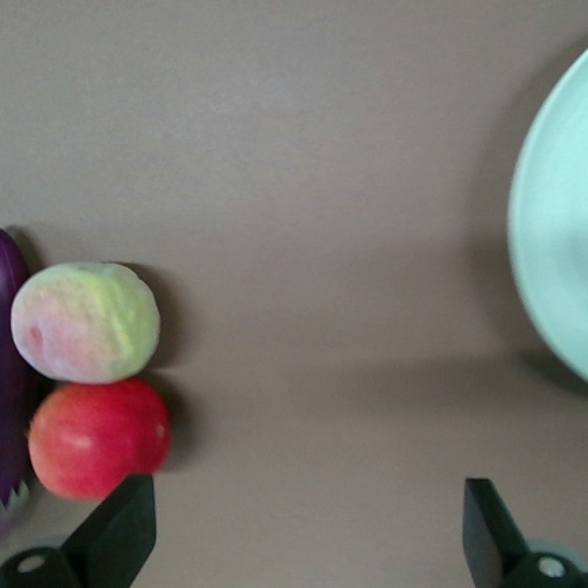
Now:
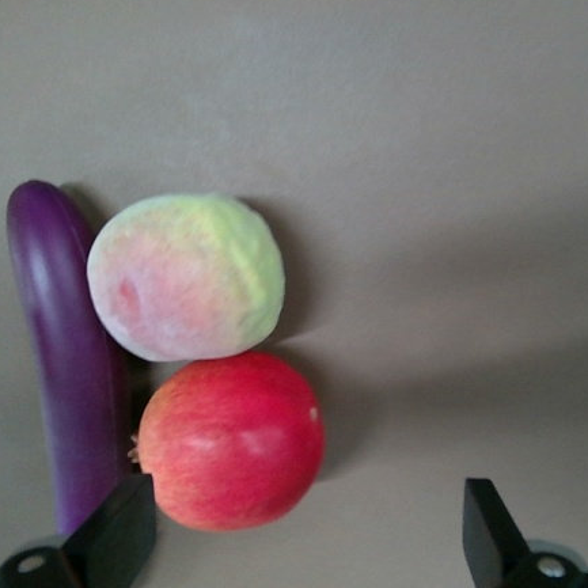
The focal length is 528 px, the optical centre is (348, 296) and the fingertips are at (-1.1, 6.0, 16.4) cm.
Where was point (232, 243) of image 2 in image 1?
[114, 314]
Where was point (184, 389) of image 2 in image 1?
[66, 403]
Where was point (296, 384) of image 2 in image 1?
[149, 408]
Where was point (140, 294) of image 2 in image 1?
[44, 337]
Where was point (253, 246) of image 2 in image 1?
[130, 315]
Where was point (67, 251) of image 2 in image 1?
[4, 285]
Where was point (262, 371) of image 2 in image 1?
[127, 396]
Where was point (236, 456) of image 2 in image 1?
[93, 453]
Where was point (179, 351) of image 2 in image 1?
[67, 377]
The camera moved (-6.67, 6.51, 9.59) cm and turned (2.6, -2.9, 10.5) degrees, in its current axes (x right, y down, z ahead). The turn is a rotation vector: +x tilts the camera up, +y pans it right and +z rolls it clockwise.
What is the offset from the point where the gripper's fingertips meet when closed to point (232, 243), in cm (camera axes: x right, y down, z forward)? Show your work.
In image 1: (114, 314)
Lens distortion: small
With the camera's turn undone = (114, 314) rotated by (-2.6, 2.9, -10.5) degrees = (153, 377)
Disparity in y = 377 - 243 = 134 px
Pixels from centre = 377 - 296 = 81 px
Depth = (focal length × move down - pixels from centre × move ahead) / disparity = (528 × 6.51 - 81 × 9.59) / 134 = (3437.28 - 776.79) / 134 = 2660.49 / 134 = 19.9 cm
Right of the camera = (x - centre x) × depth / focal length = (232 - 348) × 19.9 / 528 = -4.4 cm
Down from the camera = (y - centre y) × depth / focal length = (243 - 296) × 19.9 / 528 = -2.0 cm
Offset = (right, down, depth) - fingertips = (-4.4, -2.0, 19.9) - (-1.1, 6.0, 16.4) = (-3.3, -8.0, 3.5) cm
Between the fingers? no
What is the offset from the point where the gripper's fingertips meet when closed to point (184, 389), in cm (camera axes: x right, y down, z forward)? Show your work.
In image 1: (66, 403)
Lens distortion: small
With the camera's turn undone = (66, 403) rotated by (-2.6, 2.9, -10.5) degrees = (122, 472)
Disparity in y = 472 - 389 = 83 px
Pixels from centre = 472 - 296 = 176 px
Depth = (focal length × move down - pixels from centre × move ahead) / disparity = (528 × 6.51 - 176 × 9.59) / 83 = (3437.28 - 1687.84) / 83 = 1749.44 / 83 = 21.1 cm
Right of the camera = (x - centre x) × depth / focal length = (184 - 348) × 21.1 / 528 = -6.6 cm
Down from the camera = (y - centre y) × depth / focal length = (389 - 296) × 21.1 / 528 = 3.7 cm
Offset = (right, down, depth) - fingertips = (-6.6, 3.7, 21.1) - (-1.1, 6.0, 16.4) = (-5.5, -2.3, 4.7) cm
Between the fingers? no
